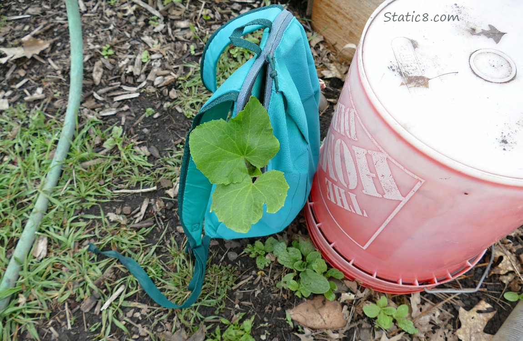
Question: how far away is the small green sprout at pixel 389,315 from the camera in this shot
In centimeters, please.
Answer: That's 74.2 centimeters.

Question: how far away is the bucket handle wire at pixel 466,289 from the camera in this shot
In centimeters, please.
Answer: That's 78.2 centimeters.

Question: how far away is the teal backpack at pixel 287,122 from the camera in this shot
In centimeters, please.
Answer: That's 63.3 centimeters.

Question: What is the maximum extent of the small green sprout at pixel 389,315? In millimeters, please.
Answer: It comes to about 94 millimeters.

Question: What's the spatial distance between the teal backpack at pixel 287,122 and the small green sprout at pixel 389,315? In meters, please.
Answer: Roughly 0.374 meters in a straight line.

